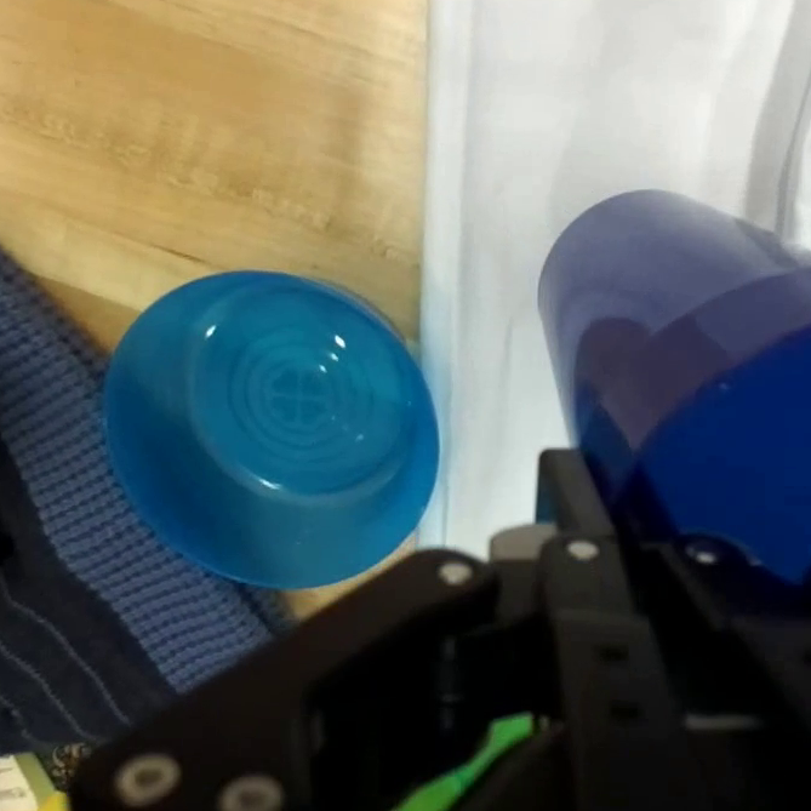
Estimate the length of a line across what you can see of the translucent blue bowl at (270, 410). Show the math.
Actual size ≈ 12.1 cm
Edges: (104, 396), (436, 462)
Size in the image = sqrt((436 - 104)^2 + (462 - 396)^2) = 338 px
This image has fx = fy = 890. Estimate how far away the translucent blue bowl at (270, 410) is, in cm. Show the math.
Depth = focal length * actual size / size in the image = 890 * 12.1 / 338 = 31.9 cm
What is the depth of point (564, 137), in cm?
30.0
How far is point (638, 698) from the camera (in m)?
0.089
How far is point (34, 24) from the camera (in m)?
0.309
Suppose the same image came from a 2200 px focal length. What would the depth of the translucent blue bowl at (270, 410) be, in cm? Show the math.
Depth = focal length * actual size / size in the image = 2200 * 12.1 / 338 = 78.8 cm
